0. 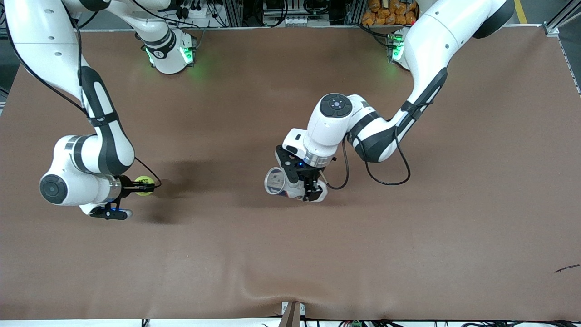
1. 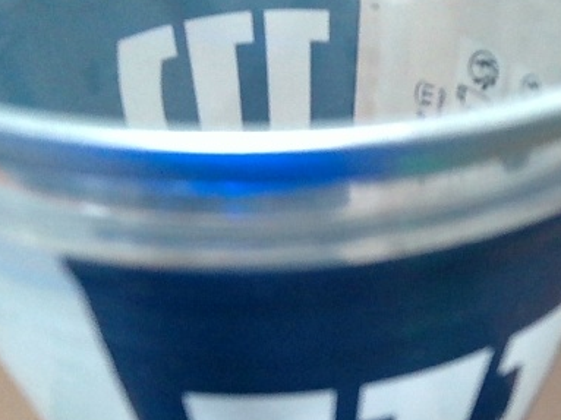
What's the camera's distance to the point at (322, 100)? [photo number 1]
0.148 meters
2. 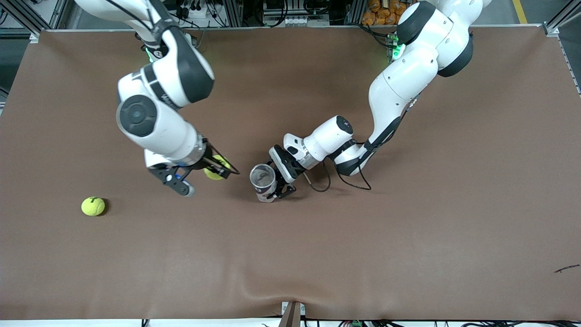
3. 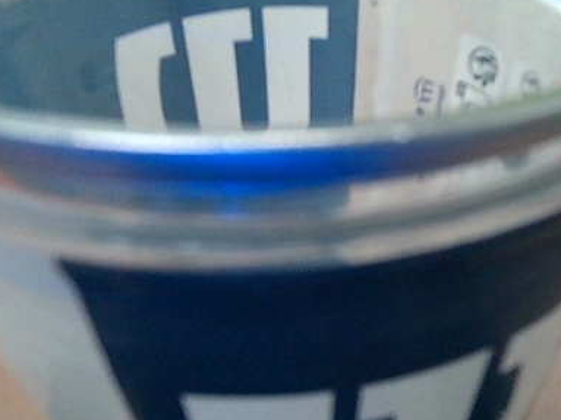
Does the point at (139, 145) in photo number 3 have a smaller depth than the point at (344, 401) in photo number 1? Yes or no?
No
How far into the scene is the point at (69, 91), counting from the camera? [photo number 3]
0.130 meters
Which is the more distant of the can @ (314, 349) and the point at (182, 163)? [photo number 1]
The point at (182, 163)
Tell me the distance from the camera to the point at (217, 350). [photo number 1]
0.064 meters
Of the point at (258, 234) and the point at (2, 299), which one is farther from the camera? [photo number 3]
The point at (258, 234)
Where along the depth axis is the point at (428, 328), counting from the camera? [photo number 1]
0.065 meters
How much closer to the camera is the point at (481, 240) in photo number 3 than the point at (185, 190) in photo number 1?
0.029 meters
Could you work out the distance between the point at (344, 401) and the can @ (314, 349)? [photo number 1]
0.009 meters
